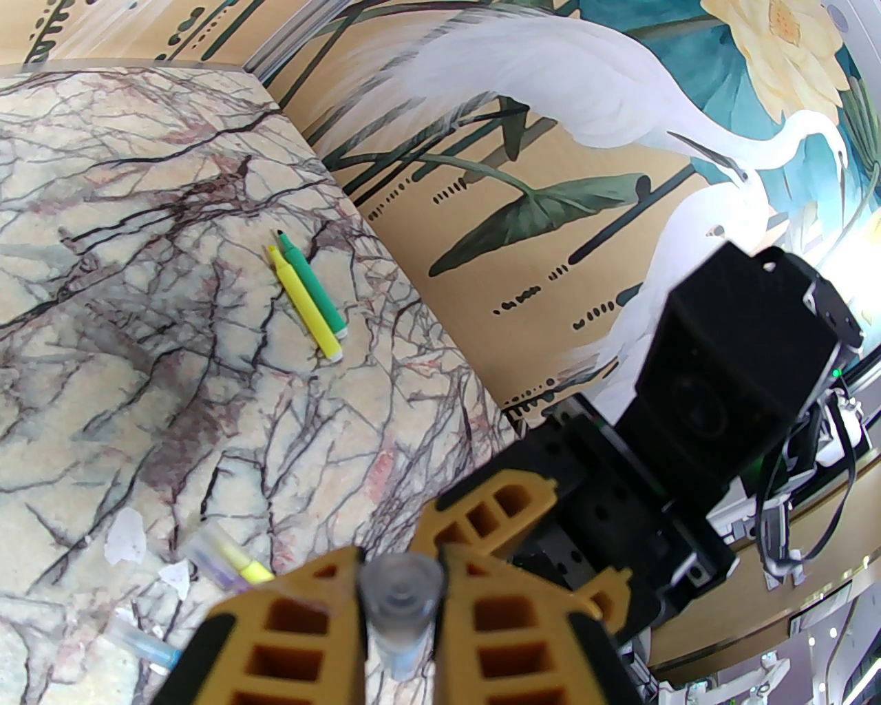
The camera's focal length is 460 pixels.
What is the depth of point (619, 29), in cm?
46.8
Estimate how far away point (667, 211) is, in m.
0.559
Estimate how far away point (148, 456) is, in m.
0.233
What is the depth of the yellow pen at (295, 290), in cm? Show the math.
True span ~ 12.4 cm
Edges: (269, 247), (338, 361)
Span in pixels = sqrt((338 - 269)**2 + (361 - 247)**2) = 133 px
Depth = focal length * true span / span in pixels = 460 * 12.4 / 133 = 42.9 cm
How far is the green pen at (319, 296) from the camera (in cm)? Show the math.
True span ~ 12.3 cm
Edges: (277, 231), (345, 336)
Span in pixels = sqrt((345 - 277)**2 + (336 - 231)**2) = 125 px
Depth = focal length * true span / span in pixels = 460 * 12.3 / 125 = 45.3 cm
